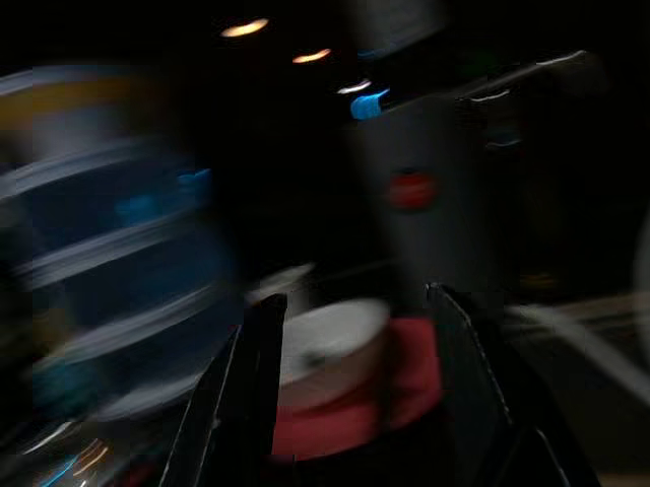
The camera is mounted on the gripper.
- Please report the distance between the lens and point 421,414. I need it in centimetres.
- 31 centimetres.
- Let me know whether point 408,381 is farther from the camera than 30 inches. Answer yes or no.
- No.
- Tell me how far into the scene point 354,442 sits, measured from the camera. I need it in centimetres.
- 29 centimetres.
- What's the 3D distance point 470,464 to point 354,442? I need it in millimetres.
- 241 millimetres.
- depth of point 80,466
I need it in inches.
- 17 inches.
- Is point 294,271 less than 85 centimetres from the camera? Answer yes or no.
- Yes.
